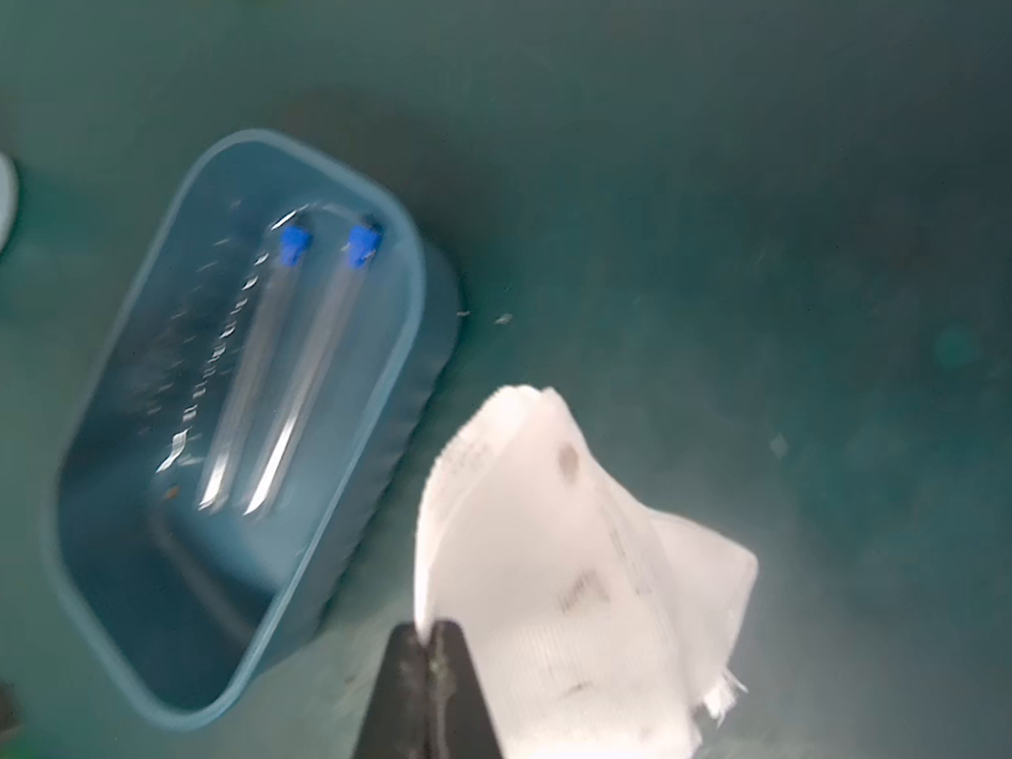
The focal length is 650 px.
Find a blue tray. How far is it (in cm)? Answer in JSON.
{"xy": [193, 595], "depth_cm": 35.7}
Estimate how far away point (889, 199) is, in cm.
25.0
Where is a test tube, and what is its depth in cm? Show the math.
Location: (353, 259)
Edge pixels: (252, 514), (369, 224)
Span in pixels = sqrt((369 - 252)^2 + (514 - 224)^2) = 313 px
Real span ≈ 16.5 cm
Depth = focal length * real span / span in pixels = 650 * 16.5 / 313 = 34.3 cm
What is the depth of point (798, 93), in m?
0.272
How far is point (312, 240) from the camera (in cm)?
37.6
